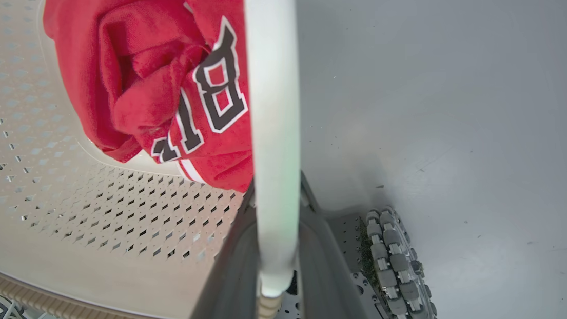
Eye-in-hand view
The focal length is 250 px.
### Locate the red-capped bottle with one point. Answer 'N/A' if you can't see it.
N/A

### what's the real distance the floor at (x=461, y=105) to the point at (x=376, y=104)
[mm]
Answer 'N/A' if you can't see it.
Close to 130 millimeters.

